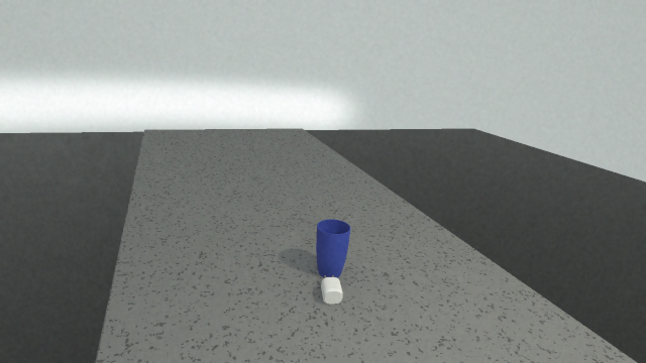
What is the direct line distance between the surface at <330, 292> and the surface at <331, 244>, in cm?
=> 7.5 cm
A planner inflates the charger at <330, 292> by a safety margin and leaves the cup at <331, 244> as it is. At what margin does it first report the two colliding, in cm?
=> 1.0 cm
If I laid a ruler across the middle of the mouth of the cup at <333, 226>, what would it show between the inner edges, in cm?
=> 5.1 cm
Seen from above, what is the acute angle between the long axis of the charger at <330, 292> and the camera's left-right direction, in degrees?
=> 84°
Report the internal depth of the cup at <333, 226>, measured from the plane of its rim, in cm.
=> 8.3 cm
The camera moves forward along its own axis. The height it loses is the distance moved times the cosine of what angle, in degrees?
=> 70°
